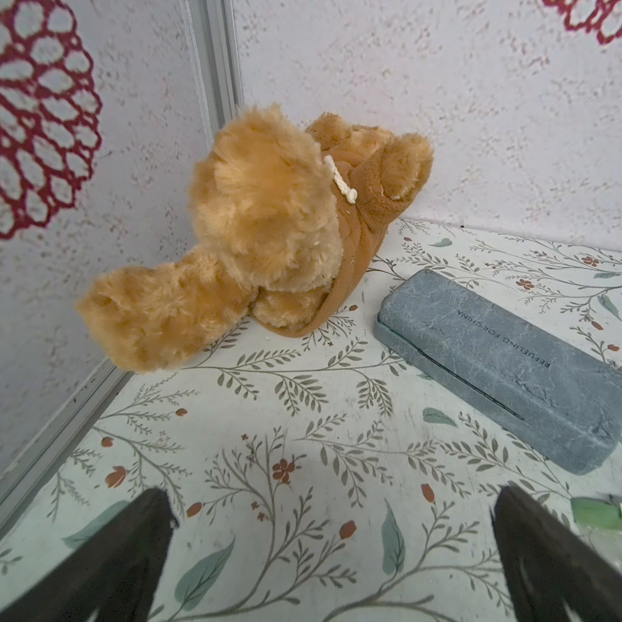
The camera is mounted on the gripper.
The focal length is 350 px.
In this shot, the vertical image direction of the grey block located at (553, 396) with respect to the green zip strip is up.
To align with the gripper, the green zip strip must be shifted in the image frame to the left.
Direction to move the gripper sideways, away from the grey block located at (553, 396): left.
